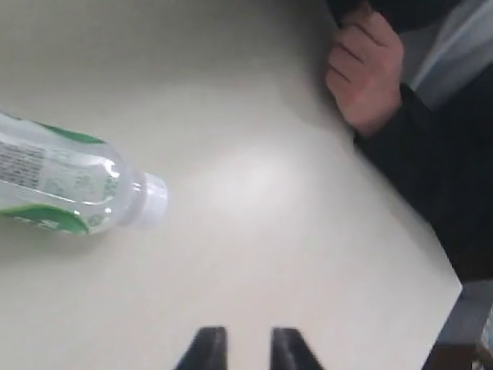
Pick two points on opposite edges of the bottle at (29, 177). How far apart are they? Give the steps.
True span ~ 5.7 cm
Endpoints: (16, 218), (47, 125)
Span in pixels = sqrt((47 - 16)**2 + (218 - 125)**2) = 98 px
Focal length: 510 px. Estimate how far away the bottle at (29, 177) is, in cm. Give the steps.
Depth = focal length * true span / span in pixels = 510 * 5.7 / 98 = 29.7 cm
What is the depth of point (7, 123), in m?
0.281
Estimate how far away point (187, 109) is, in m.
0.457
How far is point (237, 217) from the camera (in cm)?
47.4
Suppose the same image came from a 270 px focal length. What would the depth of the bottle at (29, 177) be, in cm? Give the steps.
Depth = focal length * true span / span in pixels = 270 * 5.7 / 98 = 15.7 cm
